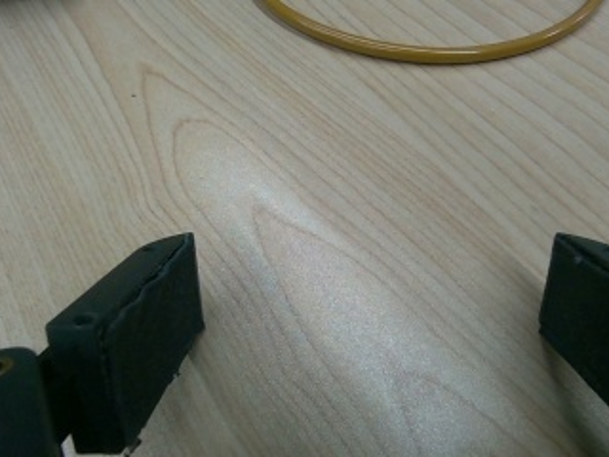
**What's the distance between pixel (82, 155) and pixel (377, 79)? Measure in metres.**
Looks like 0.096 m.

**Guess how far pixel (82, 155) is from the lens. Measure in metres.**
Somewhere near 0.130 m.

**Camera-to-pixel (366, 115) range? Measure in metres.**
Close to 0.131 m.

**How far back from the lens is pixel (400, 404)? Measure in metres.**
Close to 0.090 m.

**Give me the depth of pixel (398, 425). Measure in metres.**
0.089 m or so.

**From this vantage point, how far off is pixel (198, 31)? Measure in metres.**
That's 0.155 m.

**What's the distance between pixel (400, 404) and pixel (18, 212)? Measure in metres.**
My estimate is 0.115 m.

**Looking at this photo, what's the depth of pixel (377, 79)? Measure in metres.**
It's about 0.138 m away.

